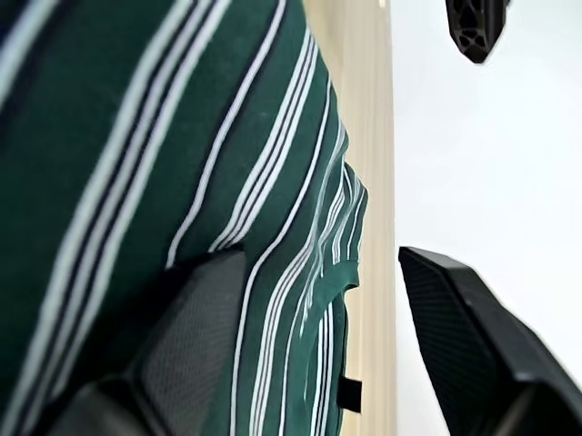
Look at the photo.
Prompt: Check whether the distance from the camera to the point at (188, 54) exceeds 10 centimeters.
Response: Nope.

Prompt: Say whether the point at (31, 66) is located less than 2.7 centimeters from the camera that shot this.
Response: Nope.

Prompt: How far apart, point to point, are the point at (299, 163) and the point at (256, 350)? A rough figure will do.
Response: The real-world distance between the point at (299, 163) and the point at (256, 350) is approximately 8 centimeters.

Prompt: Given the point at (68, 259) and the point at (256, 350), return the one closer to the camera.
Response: When the point at (68, 259) and the point at (256, 350) are compared by distance to the camera, the closer is the point at (68, 259).

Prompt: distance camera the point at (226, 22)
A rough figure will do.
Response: The distance between the lens and the point at (226, 22) is 8 centimeters.

